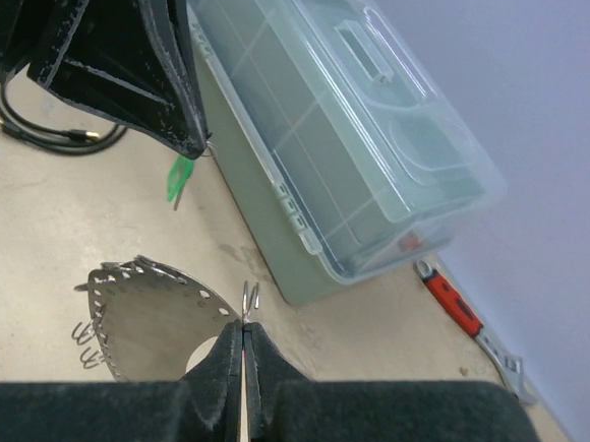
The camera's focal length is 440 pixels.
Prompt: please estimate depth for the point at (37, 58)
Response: 175 millimeters.

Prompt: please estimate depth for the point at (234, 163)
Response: 540 millimeters.

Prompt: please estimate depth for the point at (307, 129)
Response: 442 millimeters.

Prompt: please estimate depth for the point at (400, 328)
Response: 605 millimeters.

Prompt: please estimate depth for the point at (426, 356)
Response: 605 millimeters.

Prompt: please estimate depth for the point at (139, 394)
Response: 33 millimeters.

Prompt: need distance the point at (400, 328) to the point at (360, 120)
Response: 313 millimeters.

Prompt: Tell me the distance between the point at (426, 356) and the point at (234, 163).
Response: 361 millimeters.

